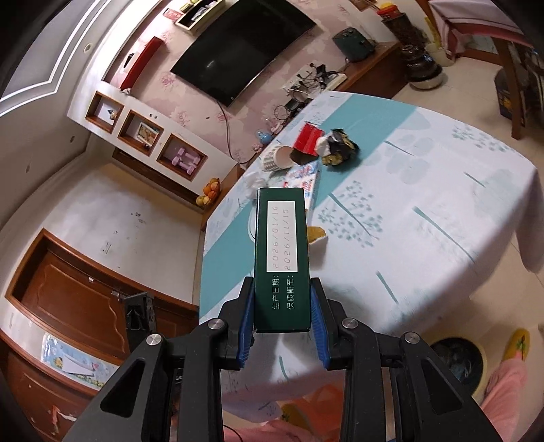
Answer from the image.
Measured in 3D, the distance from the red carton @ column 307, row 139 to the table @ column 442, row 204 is 11.9 inches.
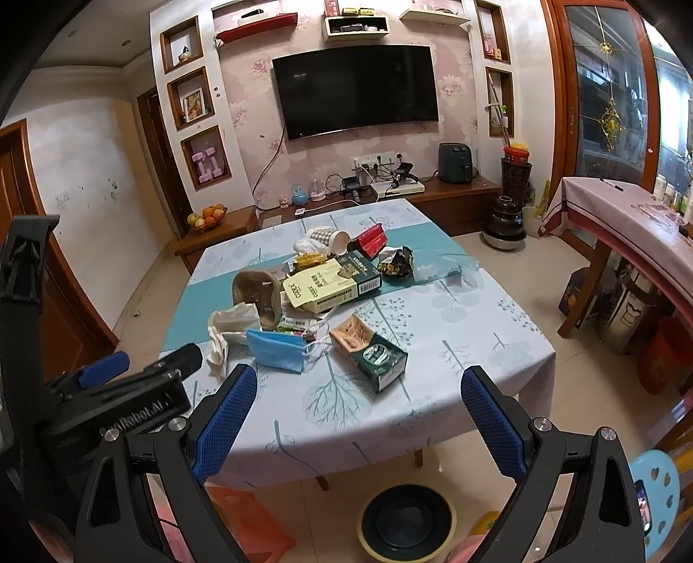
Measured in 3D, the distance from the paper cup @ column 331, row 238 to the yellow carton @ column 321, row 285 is 6.2 inches.
